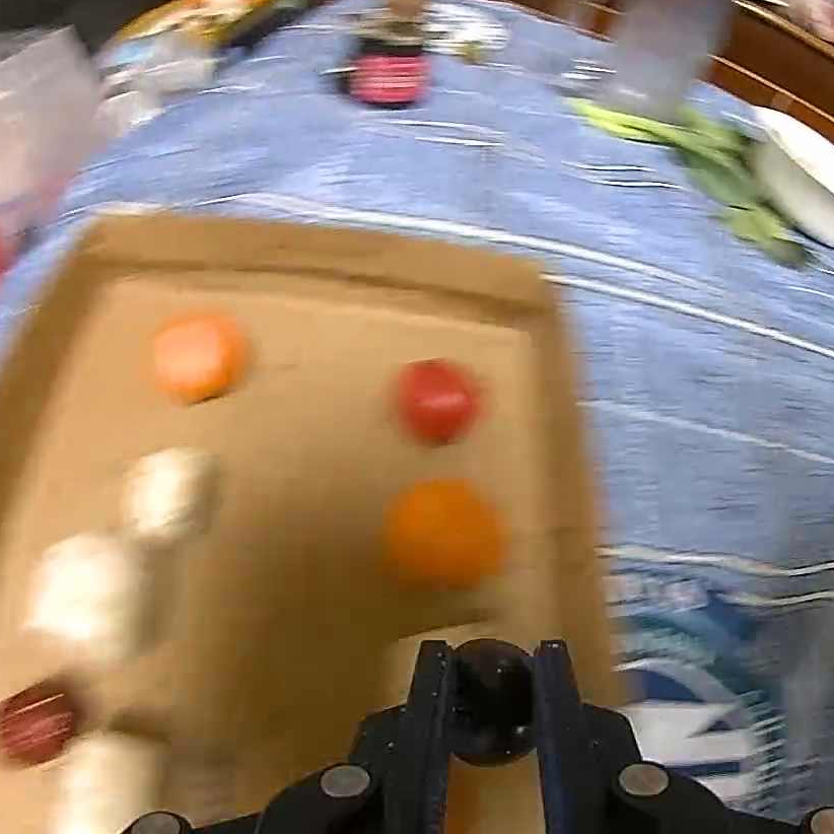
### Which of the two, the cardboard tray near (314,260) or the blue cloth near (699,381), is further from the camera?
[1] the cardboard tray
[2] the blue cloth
2

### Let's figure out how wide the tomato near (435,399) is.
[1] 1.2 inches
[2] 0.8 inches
1

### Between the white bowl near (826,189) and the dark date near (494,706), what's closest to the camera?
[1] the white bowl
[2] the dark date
2

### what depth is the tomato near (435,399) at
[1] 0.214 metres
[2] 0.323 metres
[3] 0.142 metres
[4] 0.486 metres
1

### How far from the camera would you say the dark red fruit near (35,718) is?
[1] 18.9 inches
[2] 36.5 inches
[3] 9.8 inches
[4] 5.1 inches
4

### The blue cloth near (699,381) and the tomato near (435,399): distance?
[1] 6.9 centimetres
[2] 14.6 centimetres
2

